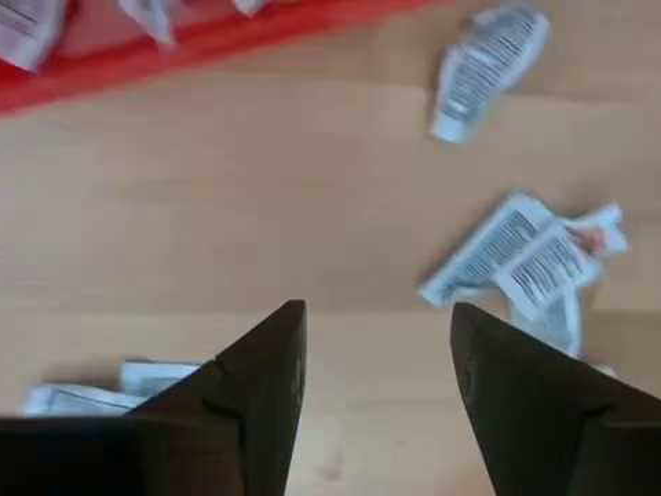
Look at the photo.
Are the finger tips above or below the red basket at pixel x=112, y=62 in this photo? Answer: Below
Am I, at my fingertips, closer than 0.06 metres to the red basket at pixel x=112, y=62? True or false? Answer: False
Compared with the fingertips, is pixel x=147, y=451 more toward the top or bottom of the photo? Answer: Bottom
